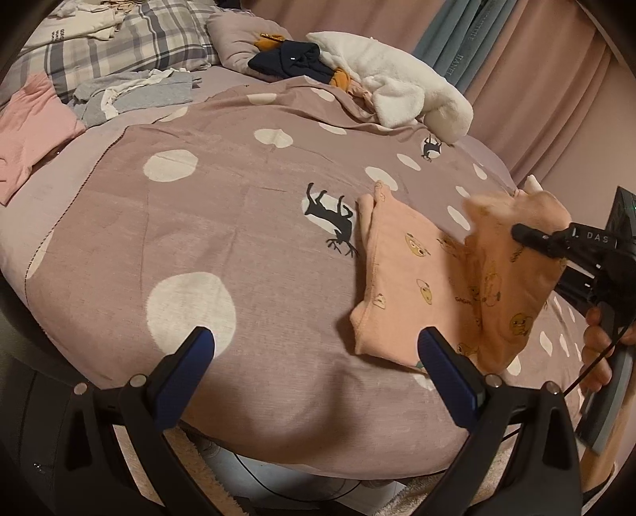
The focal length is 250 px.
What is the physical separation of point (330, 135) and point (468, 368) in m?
0.45

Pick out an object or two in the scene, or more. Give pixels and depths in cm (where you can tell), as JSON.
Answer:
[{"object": "pink garment", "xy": [32, 131]}, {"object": "plaid pillow", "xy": [131, 44]}, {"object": "mauve dotted bedspread", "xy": [223, 222], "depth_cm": 19.8}]

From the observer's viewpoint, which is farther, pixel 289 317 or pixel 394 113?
pixel 394 113

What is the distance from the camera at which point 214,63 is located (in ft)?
1.79

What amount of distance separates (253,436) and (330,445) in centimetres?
4.9

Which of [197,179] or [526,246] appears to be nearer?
[526,246]

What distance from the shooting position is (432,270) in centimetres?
24.3

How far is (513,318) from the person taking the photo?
165mm

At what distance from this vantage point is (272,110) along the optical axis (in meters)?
0.40

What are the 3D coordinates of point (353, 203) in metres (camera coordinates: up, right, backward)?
(0.069, 0.042, -0.292)

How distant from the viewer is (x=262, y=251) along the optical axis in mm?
197

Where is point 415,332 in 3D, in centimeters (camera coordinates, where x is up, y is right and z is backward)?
(-6.0, 7.8, -18.1)

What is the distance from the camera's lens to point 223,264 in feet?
0.57

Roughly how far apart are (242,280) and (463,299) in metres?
0.23

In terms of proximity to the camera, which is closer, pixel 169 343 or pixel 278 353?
pixel 169 343

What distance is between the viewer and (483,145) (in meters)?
1.09

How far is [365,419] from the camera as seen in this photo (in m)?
0.14

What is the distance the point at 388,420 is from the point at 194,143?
354mm
